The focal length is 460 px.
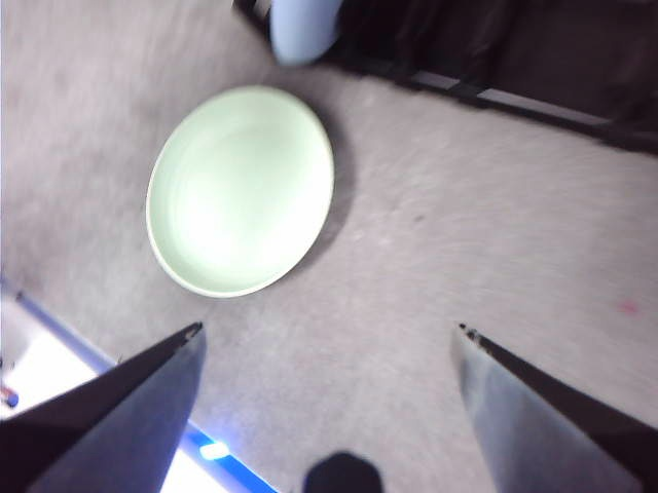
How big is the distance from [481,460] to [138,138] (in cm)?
45.9

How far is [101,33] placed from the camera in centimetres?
56.8

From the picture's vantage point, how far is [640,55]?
32.7 centimetres

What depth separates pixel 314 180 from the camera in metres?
0.42

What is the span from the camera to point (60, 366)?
495 mm

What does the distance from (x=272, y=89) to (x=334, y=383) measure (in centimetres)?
28.7

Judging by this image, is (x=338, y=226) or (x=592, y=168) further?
(x=338, y=226)

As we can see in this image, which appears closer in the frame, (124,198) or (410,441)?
(410,441)

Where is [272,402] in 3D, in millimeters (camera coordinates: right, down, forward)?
(-55, 135, 398)

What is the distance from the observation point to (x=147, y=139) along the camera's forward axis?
50.9 centimetres

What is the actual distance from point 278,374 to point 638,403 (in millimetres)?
267

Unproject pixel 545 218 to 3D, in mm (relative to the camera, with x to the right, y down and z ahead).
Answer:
(154, -20, 345)

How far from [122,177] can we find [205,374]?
0.24 metres

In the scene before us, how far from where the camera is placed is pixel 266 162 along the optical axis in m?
0.45

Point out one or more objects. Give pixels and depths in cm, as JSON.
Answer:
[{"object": "green plate", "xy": [242, 190], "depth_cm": 45.1}]

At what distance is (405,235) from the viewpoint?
0.38 metres

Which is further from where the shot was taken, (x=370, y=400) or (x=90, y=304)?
(x=90, y=304)

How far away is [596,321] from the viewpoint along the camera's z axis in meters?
0.32
